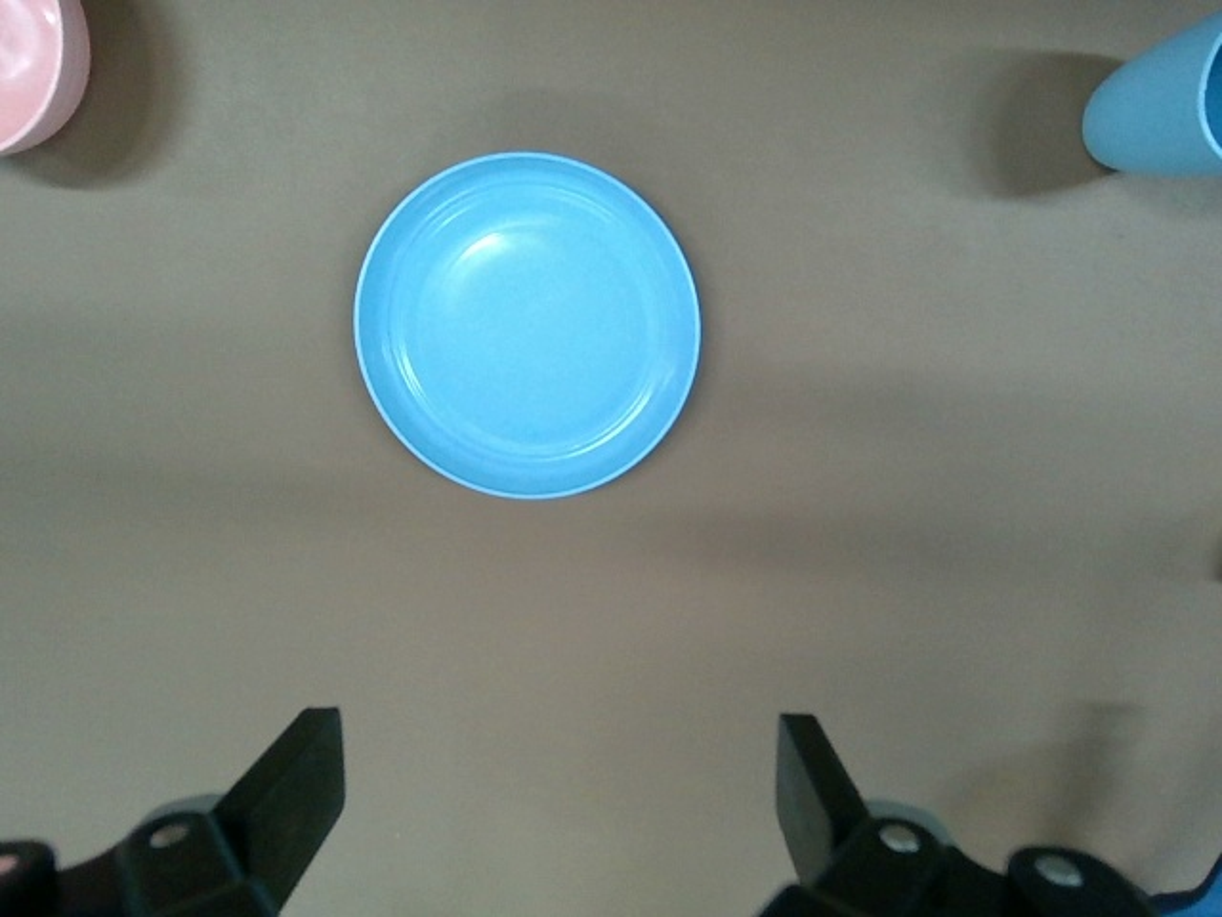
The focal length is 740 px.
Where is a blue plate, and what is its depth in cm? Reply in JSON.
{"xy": [527, 323], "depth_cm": 44.1}
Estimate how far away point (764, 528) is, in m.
0.487
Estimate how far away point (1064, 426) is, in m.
0.470
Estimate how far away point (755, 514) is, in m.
0.483
